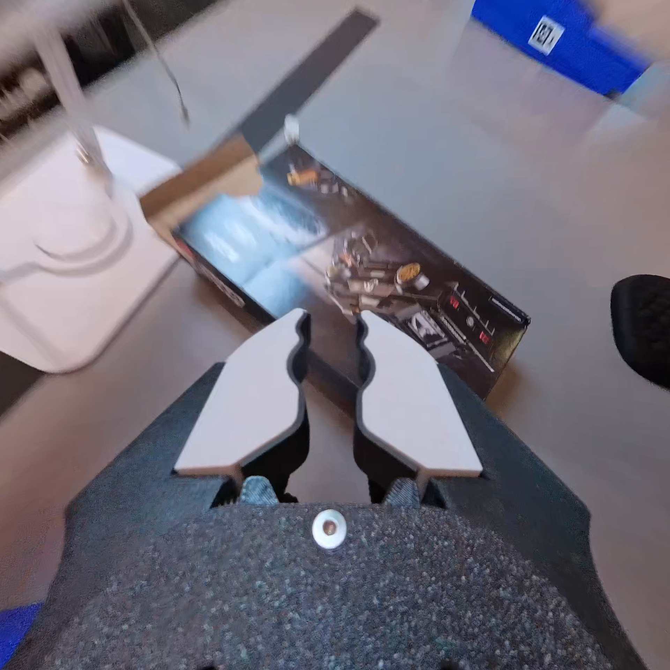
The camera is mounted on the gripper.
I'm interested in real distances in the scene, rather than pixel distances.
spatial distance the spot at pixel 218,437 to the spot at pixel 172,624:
34 millimetres.
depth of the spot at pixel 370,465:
72 millimetres.
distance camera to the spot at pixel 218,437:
69 millimetres.
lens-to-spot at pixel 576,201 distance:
366 millimetres.
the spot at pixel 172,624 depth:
39 millimetres.
